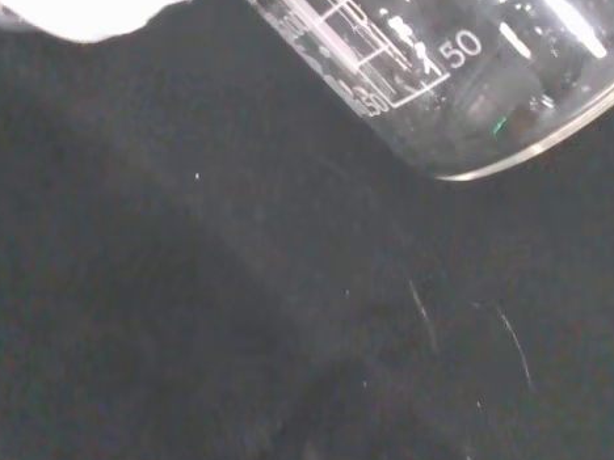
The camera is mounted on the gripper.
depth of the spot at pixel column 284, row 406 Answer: That's 25.9 centimeters.
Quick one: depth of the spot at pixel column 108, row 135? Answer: Maybe 25.1 centimeters.
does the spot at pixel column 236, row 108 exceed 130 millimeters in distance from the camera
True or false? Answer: True.
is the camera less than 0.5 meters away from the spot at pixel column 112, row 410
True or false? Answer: True.
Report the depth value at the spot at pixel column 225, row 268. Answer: It's 25.9 centimeters away.
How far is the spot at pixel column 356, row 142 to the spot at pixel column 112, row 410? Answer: About 12.1 centimeters.
